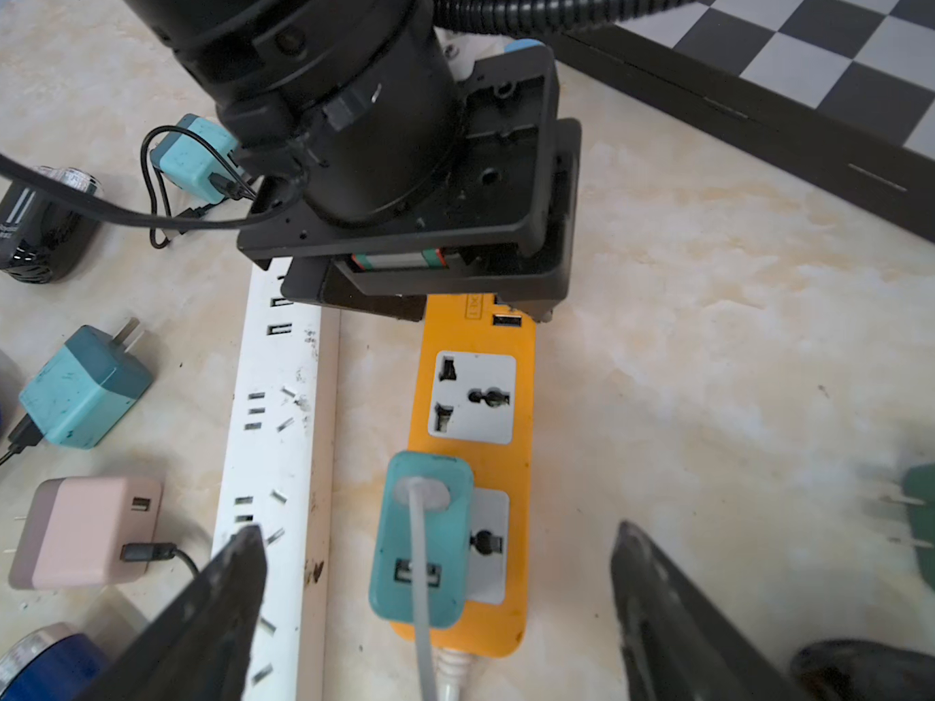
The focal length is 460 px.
Is the gripper's aim within 4.4 cm of the white power strip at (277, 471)? Answer yes or no.
no
Going by the photo, to move the white power strip to where the teal plug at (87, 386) is, would you go right or left?
left
